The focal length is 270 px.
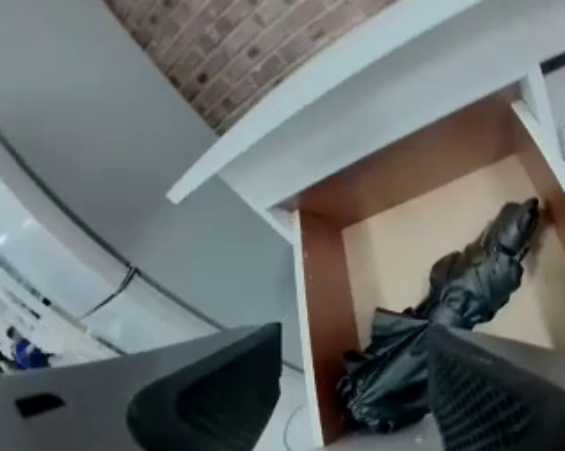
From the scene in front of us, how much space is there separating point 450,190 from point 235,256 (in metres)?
0.533

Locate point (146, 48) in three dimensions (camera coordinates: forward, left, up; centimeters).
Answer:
(72.5, 45.1, 52.1)

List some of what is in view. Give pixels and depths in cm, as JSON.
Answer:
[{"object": "umbrella", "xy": [450, 309], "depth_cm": 21.0}, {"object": "drawer floor", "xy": [542, 288], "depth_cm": 18.7}]

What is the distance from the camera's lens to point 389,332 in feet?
0.782

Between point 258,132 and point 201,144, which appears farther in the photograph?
point 201,144

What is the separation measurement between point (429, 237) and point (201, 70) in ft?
2.540

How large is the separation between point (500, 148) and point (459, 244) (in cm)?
12.4

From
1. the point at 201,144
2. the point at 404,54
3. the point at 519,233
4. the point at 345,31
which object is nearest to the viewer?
the point at 404,54

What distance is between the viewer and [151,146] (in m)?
0.619

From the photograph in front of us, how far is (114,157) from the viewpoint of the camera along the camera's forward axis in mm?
537

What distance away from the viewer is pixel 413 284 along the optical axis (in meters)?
0.298

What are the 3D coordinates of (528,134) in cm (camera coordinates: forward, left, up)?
(15.6, -20.6, 7.6)

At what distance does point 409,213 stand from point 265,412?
0.984 ft

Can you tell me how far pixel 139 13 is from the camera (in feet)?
2.136

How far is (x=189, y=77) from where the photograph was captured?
759mm

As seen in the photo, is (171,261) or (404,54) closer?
(404,54)

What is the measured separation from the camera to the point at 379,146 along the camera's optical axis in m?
0.213

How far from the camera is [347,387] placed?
0.815 ft
